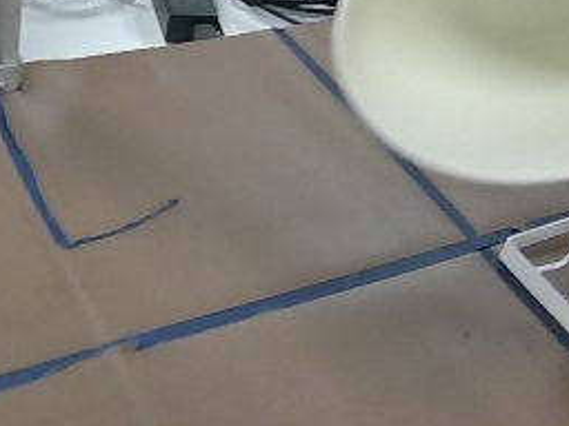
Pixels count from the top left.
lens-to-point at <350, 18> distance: 33.6 centimetres
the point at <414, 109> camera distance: 34.2 centimetres
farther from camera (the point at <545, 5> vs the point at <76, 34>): The point at <76, 34>
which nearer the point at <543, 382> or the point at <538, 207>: The point at <543, 382>
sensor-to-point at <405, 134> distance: 33.9 centimetres
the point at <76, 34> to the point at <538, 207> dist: 39.7 centimetres
